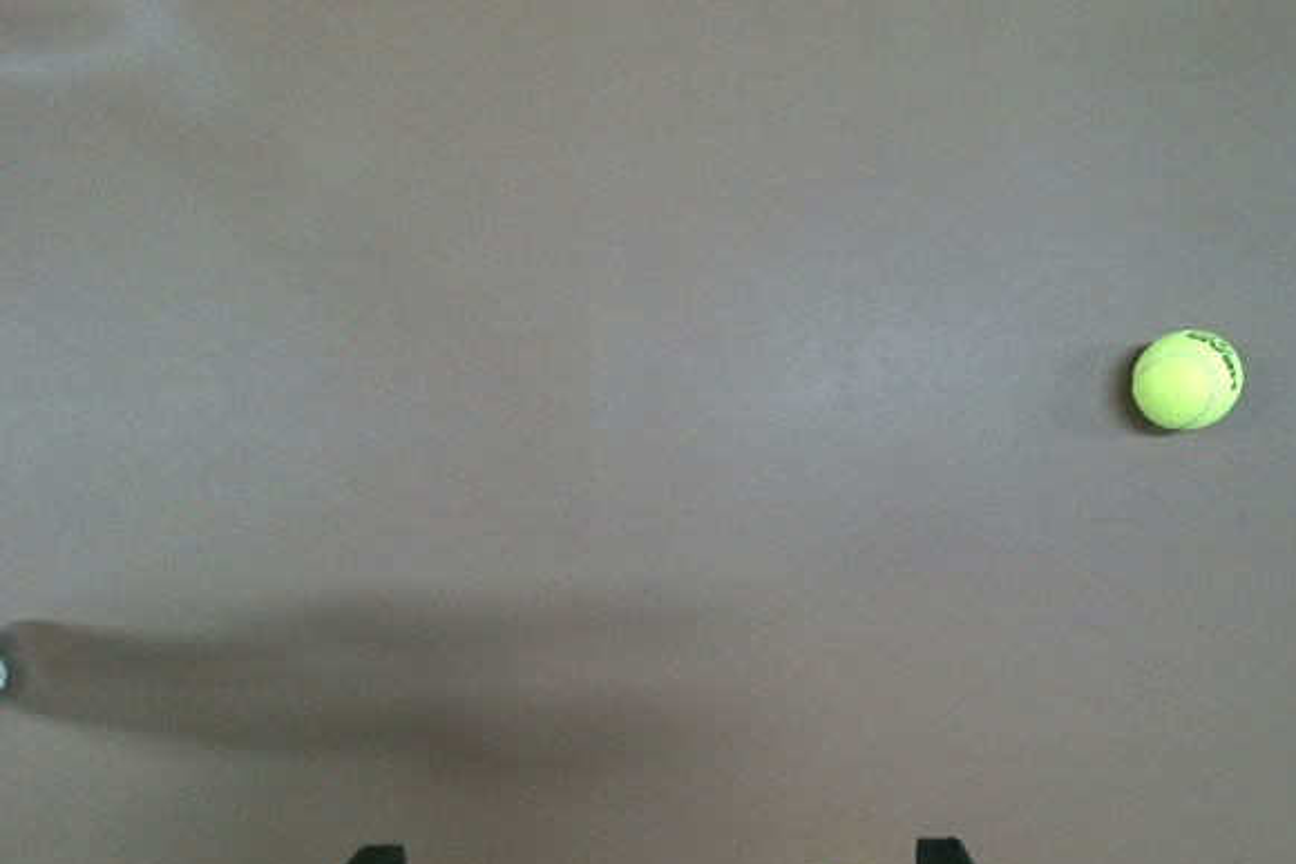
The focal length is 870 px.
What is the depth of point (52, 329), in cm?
63.8
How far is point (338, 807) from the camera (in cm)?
66.4
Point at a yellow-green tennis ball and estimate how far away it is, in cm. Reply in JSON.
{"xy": [1189, 378], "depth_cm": 55.9}
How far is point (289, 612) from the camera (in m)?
0.652
